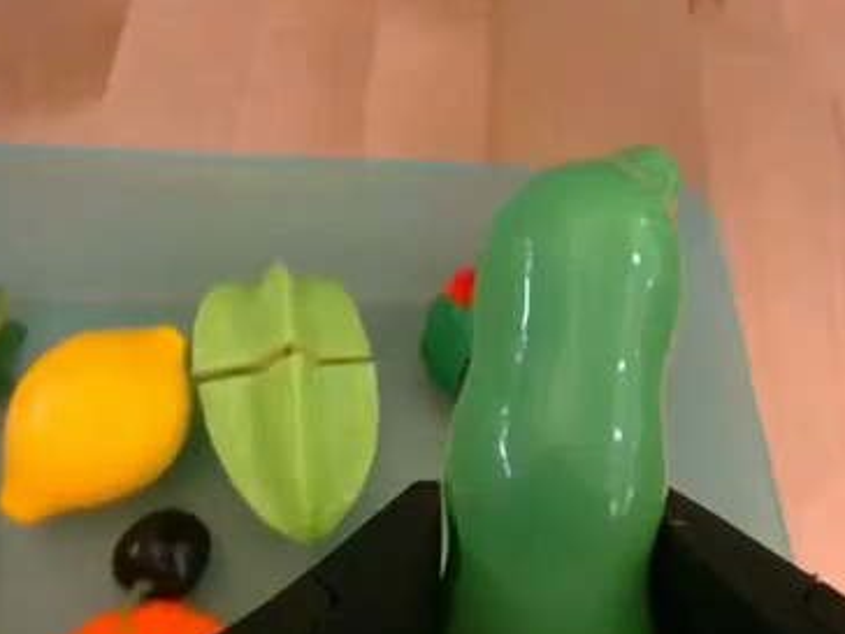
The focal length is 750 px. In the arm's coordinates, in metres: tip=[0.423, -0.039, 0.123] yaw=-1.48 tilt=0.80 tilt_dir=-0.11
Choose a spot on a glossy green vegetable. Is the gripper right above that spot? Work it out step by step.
Glossy green vegetable: at (558, 447)
Spot straight below the gripper: (531, 515)
Error right in the picture ≈ -0.004 m
Error up in the picture ≈ 0.000 m
Picture right, in the arm's axes = (cos(yaw), sin(yaw)) = (cos(-1.48), sin(-1.48)) = (0.091, -0.996)
Picture up, in the arm's axes = (-sin(yaw), cos(yaw)) = (0.996, 0.091)
Move = error right · picture right + error up · picture up = -0.004 · (0.091, -0.996) + 0.000 · (0.996, 0.091) = (0.000, 0.004) m
Target = tip + move = (0.423, -0.039) + (0.000, 0.004) = (0.423, -0.035) m
Length of the move = √(0.000² + 0.004²) = 0.004 m
Lined up (within 0.02 m)? 0.004 < 0.02, so yes
